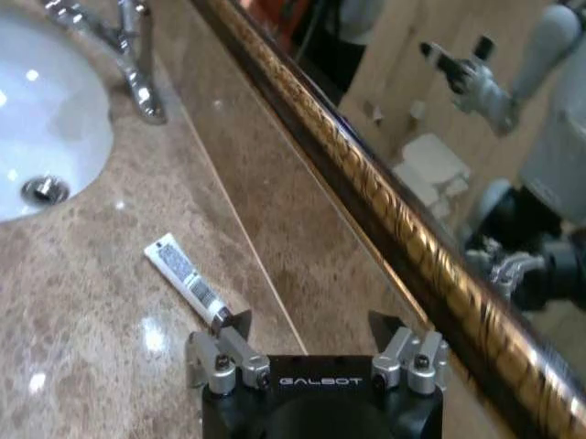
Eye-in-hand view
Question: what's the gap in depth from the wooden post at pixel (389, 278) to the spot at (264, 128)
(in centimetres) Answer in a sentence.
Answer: I can't see the wooden post here.

Question: Where in the image do you see a slim white tube, and how far from the camera (in centimetres)?
Answer: (188, 281), 31.0cm

